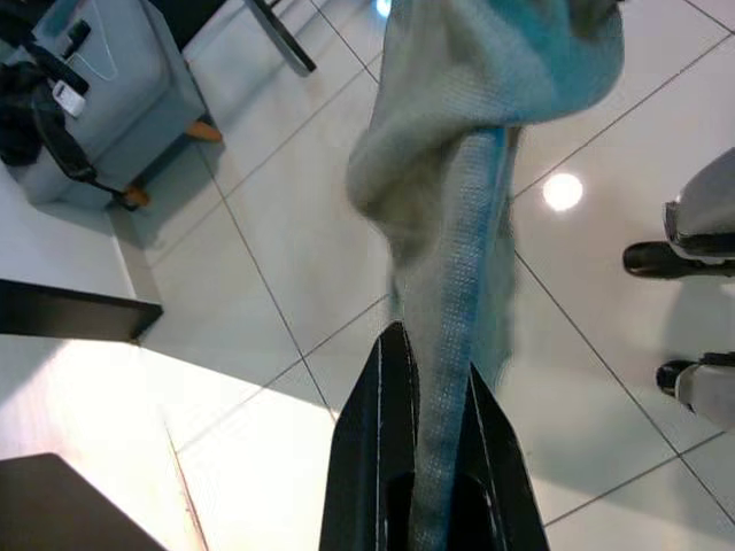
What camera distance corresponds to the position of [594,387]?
2.853 ft

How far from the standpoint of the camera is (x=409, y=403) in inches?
2.88

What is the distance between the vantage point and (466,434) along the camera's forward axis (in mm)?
71

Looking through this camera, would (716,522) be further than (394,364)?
Yes

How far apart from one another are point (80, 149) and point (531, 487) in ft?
4.116

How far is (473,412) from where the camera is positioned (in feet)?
0.237

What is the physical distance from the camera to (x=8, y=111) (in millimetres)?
1019

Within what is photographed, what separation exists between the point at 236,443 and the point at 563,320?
78.6 centimetres

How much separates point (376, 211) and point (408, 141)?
0.156 ft

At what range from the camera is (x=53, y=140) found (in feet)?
3.389

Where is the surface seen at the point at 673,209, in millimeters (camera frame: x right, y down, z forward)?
(417, -88, 636)

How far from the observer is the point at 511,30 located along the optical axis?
80 millimetres

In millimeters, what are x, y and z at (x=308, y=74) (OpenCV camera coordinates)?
(-170, -541, 1256)

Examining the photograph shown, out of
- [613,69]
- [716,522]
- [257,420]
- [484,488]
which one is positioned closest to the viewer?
[484,488]

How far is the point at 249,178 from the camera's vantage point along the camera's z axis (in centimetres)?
124.9

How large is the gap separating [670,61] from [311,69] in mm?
838

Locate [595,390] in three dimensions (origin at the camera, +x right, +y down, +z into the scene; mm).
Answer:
(422, 221, 868)

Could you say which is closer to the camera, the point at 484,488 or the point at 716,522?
the point at 484,488

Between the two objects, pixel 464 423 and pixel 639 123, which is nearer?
pixel 464 423

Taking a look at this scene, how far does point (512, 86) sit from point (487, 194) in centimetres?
2.0

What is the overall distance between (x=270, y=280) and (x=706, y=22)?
42.77 inches

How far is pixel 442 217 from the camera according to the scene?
78 millimetres

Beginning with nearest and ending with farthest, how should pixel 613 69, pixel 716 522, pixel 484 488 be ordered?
pixel 484 488
pixel 613 69
pixel 716 522
